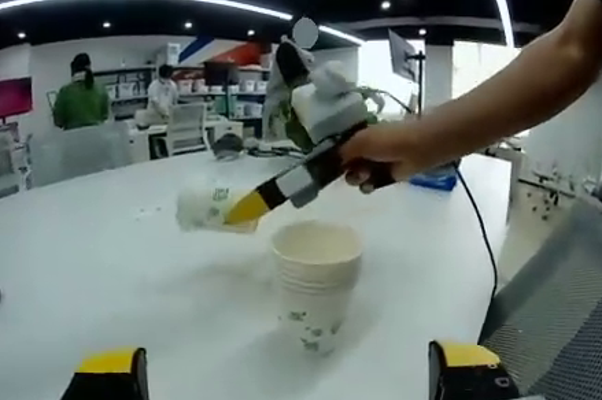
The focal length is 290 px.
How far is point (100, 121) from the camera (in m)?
1.881
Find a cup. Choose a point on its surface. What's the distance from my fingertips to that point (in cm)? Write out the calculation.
Where the fingertips would meet: pixel (281, 324), depth ≈ 12.4 cm
Cup: pixel (332, 267), depth ≈ 19.5 cm
Ahead = object depth - fingertip depth = 19.5 - 12.4 = 7.1 cm
Right of the fingertips ≈ 3.4 cm
Down from the fingertips ≈ -1.3 cm
Straight-line distance = √(ahead² + right² + down²) = √(7.1² + 3.4² + (-1.3)²) = 8.0 cm
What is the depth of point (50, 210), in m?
0.572
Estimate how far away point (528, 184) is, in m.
3.750
